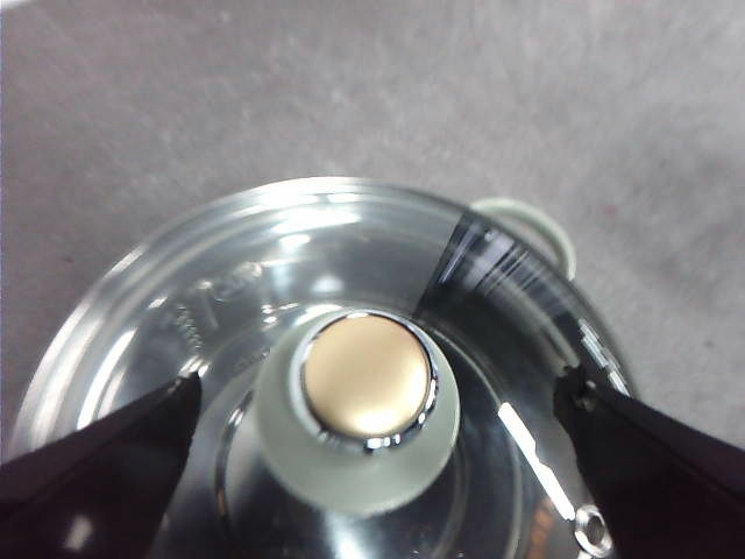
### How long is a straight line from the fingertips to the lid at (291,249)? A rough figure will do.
About 15 cm

